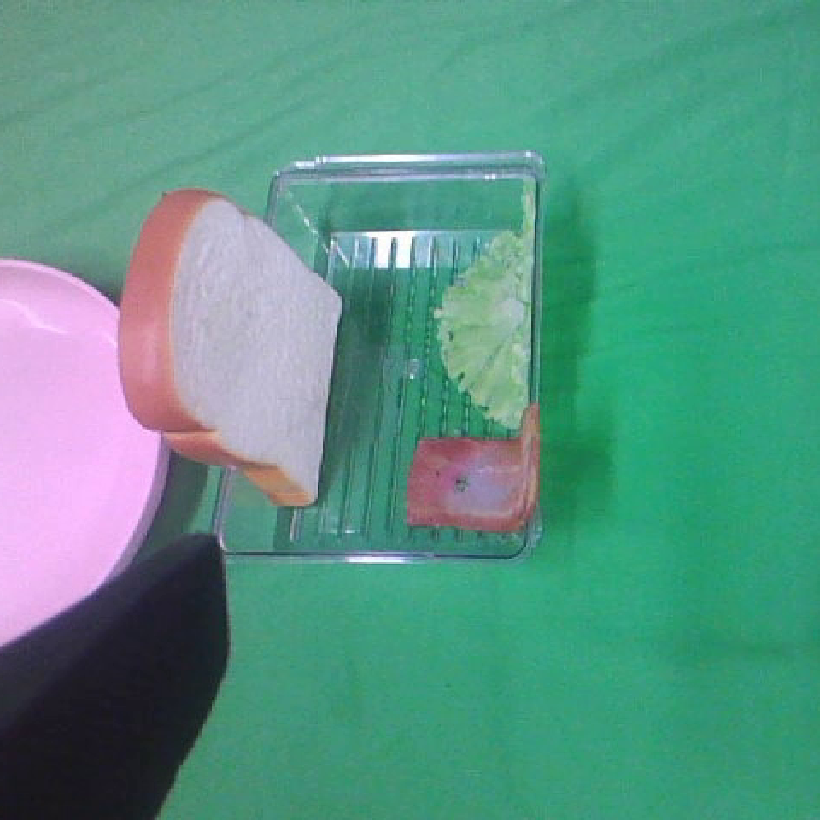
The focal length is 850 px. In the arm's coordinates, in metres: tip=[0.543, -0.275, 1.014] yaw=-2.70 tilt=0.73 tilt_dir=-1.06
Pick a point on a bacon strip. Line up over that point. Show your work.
Bacon strip: pixel (477, 479)
Where the gripper would land: (559, 669)
Gap right in the picture ~ -0.038 m
Gap up in the picture ~ 0.082 m
Picture right, in the arm's axes = (cos(yaw), sin(yaw)) = (cos(-2.70), sin(-2.70)) = (-0.904, -0.427)
Picture up, in the arm's axes = (-sin(yaw), cos(yaw)) = (0.427, -0.904)
Move = gap right * picture right + gap up * picture up = -0.038 * (-0.904, -0.427) + 0.082 * (0.427, -0.904) = (0.069, -0.058) m
New position = tip + move = (0.543, -0.275) + (0.069, -0.058) = (0.612, -0.333) m
Distance to move = sqrt(0.069**2 + (-0.058)**2) = 0.090 m
Lined up to begin with (within 0.02 m)? 0.090 >= 0.02, so no
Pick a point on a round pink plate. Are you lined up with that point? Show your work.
Round pink plate: pixel (50, 445)
Where the gripper would land: (559, 669)
Gap right in the picture ~ -0.244 m
Gap up in the picture ~ 0.104 m
Picture right, in the arm's axes = (cos(yaw), sin(yaw)) = (cos(-2.70), sin(-2.70)) = (-0.904, -0.427)
Picture up, in the arm's axes = (-sin(yaw), cos(yaw)) = (0.427, -0.904)
Move = gap right * picture right + gap up * picture up = -0.244 * (-0.904, -0.427) + 0.104 * (0.427, -0.904) = (0.265, 0.010) m
New position = tip + move = (0.543, -0.275) + (0.265, 0.010) = (0.808, -0.265) m
Distance to move = sqrt(0.265**2 + 0.010**2) = 0.265 m
Lined up (within 0.02 m)? 0.265 >= 0.02, so no
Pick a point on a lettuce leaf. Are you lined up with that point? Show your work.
Lettuce leaf: pixel (489, 316)
Where the gripper would land: (559, 669)
Gap right in the picture ~ -0.034 m
Gap up in the picture ~ 0.167 m
Picture right, in the arm's axes = (cos(yaw), sin(yaw)) = (cos(-2.70), sin(-2.70)) = (-0.904, -0.427)
Picture up, in the arm's axes = (-sin(yaw), cos(yaw)) = (0.427, -0.904)
Move = gap right * picture right + gap up * picture up = -0.034 * (-0.904, -0.427) + 0.167 * (0.427, -0.904) = (0.102, -0.136) m
New position = tip + move = (0.543, -0.275) + (0.102, -0.136) = (0.645, -0.411) m
Distance to move = sqrt(0.102**2 + (-0.136)**2) = 0.170 m
Lined up (within 0.02 m)? 0.170 >= 0.02, so no
